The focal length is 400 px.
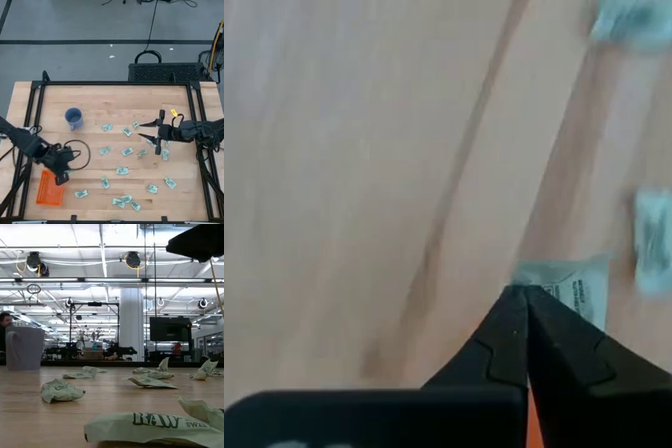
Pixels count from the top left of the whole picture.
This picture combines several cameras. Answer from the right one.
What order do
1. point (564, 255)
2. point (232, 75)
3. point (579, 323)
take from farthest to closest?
point (564, 255), point (232, 75), point (579, 323)

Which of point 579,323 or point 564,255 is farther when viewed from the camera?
point 564,255

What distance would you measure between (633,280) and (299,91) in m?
0.194

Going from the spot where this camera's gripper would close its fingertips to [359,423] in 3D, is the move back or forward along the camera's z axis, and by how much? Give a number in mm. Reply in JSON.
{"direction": "back", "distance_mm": 72}

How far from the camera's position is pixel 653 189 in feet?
0.713

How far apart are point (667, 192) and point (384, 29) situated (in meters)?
0.172

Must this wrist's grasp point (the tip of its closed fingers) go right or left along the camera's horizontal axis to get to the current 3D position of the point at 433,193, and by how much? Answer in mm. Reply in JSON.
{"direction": "left", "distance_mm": 26}

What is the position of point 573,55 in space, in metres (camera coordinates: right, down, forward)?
(0.066, -0.089, 0.208)

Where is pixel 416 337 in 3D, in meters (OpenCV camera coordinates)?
(-0.015, 0.055, 0.196)

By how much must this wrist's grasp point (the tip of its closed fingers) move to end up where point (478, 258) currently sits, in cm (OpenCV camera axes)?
(-0.4, -0.3, 9.3)

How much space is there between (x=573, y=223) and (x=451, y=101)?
0.089 meters

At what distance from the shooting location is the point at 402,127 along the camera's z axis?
0.194 m

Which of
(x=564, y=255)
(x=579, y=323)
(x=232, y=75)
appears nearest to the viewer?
(x=579, y=323)

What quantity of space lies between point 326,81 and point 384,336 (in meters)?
0.121

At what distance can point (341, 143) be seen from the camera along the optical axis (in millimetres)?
190

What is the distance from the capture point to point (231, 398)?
183mm

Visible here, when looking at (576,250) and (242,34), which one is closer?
(242,34)

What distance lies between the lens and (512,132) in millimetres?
203

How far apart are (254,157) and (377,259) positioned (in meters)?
0.070

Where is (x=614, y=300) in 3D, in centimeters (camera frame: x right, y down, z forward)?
(9.1, 4.2, 21.4)

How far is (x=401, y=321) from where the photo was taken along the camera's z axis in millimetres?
195

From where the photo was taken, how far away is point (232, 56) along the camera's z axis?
0.598 feet

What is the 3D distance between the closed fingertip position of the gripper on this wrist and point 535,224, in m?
0.103

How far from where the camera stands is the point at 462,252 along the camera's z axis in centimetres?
20.0

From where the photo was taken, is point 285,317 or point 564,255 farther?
point 564,255

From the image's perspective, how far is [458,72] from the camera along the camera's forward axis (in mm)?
199

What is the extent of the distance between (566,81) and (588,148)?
0.037 meters
